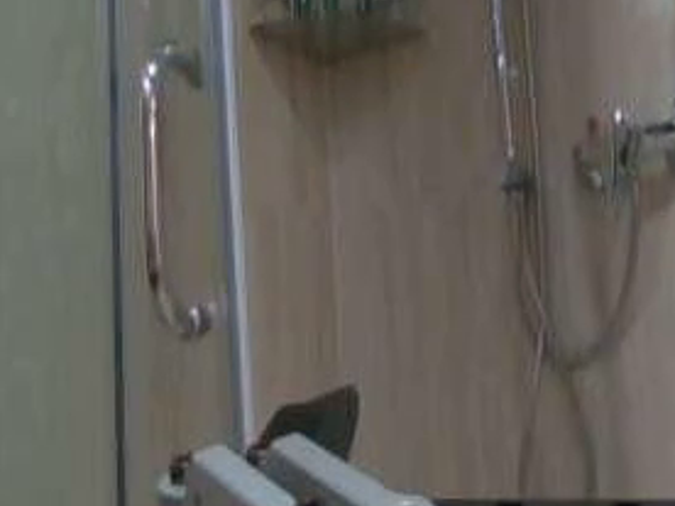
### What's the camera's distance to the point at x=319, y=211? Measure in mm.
1451 millimetres

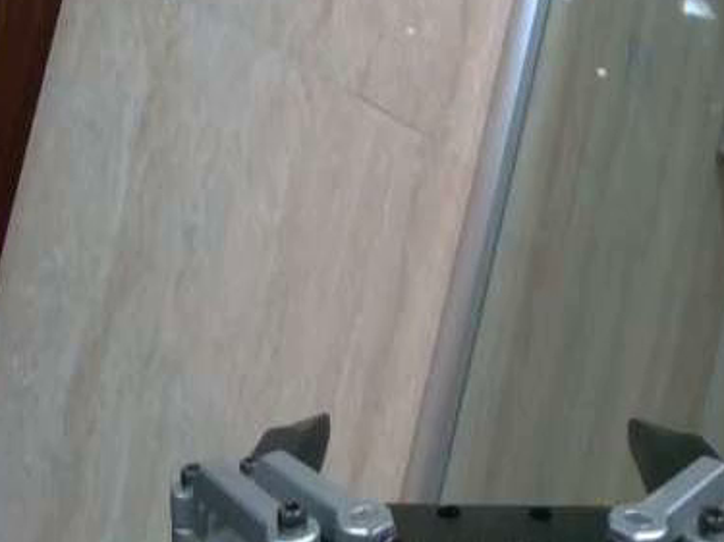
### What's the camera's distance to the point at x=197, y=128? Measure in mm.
599 millimetres

